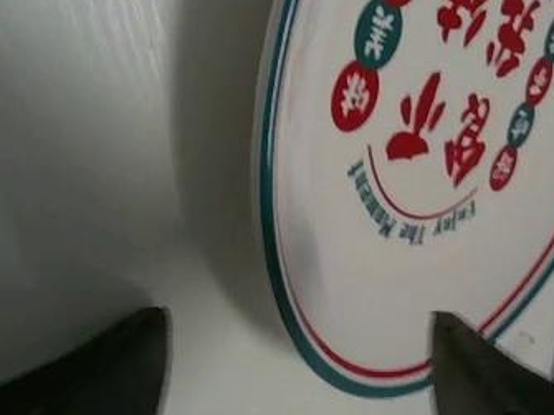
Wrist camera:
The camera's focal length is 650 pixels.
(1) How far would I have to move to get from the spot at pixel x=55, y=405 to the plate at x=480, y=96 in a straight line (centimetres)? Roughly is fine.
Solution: 16
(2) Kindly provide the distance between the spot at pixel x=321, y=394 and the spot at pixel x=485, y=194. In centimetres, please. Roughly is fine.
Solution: 9
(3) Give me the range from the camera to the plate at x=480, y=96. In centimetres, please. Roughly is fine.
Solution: 21
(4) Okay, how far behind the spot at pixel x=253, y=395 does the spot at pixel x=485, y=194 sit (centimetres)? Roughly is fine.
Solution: 5
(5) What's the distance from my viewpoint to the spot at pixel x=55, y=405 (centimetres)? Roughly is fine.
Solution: 9
